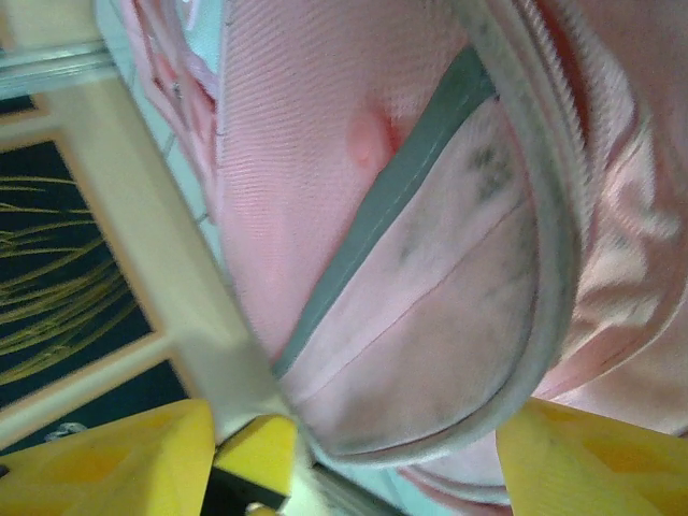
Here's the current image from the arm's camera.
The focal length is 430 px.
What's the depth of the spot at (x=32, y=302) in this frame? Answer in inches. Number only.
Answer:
21.9
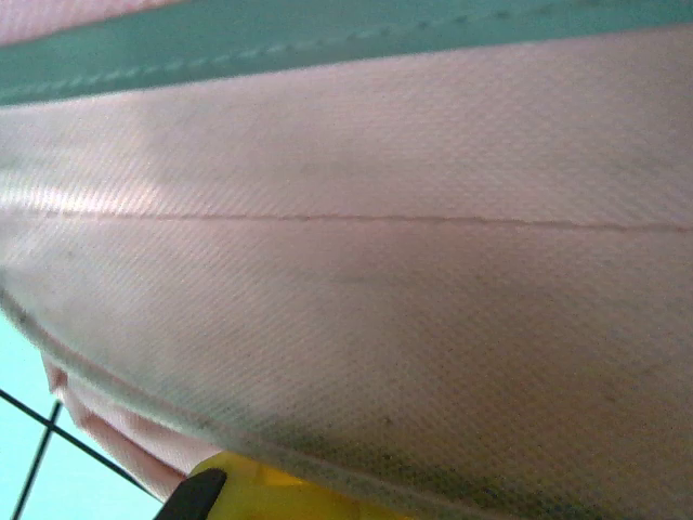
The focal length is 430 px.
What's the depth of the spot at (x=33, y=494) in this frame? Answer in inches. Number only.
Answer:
8.6
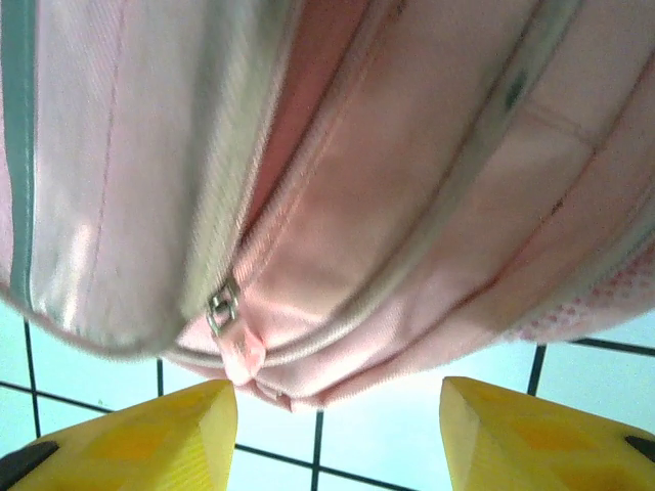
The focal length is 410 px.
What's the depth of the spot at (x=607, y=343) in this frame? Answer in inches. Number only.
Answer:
6.8
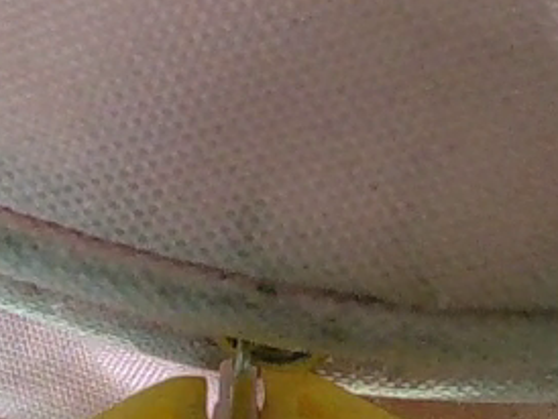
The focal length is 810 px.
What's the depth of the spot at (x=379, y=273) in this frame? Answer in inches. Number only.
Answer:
3.9
